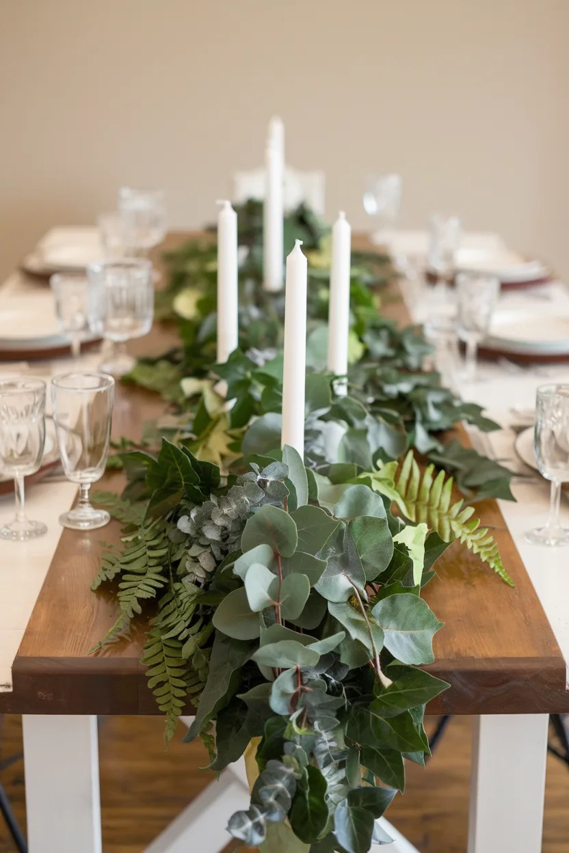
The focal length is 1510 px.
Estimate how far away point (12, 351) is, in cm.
231.4
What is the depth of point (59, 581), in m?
1.508
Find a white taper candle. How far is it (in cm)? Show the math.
Pixel: (294, 350)
Edges: (293, 446), (297, 240)
Apparent span = √((297 - 293)² + (446 - 240)²) = 206 px
True span ≈ 20.0 cm
Distance from the camera = focal length · true span / apparent span = 1510 · 20.0 / 206 = 146.6 cm
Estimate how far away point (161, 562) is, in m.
1.468
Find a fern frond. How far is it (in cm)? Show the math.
Pixel: (445, 512)
Edges: (401, 469), (512, 580)
Apparent span = √((512 - 401)² + (580 - 469)²) = 157 px
True span ≈ 16.7 cm
Distance from the camera = focal length · true span / apparent span = 1510 · 16.7 / 157 = 160.6 cm
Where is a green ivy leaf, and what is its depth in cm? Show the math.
Pixel: (310, 807)
Edges: (306, 843), (314, 767)
Apparent span = √((314 - 306)² + (843 - 767)²) = 76 px
True span ≈ 6.0 cm
Distance from the camera = focal length · true span / apparent span = 1510 · 6.0 / 76 = 119.2 cm
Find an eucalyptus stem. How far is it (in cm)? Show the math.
Pixel: (373, 642)
Edges: (351, 581), (386, 687)
Apparent span = √((386 - 351)² + (687 - 581)²) = 112 px
True span ≈ 9.4 cm
Distance from the camera = focal length · true span / apparent span = 1510 · 9.4 / 112 = 126.7 cm
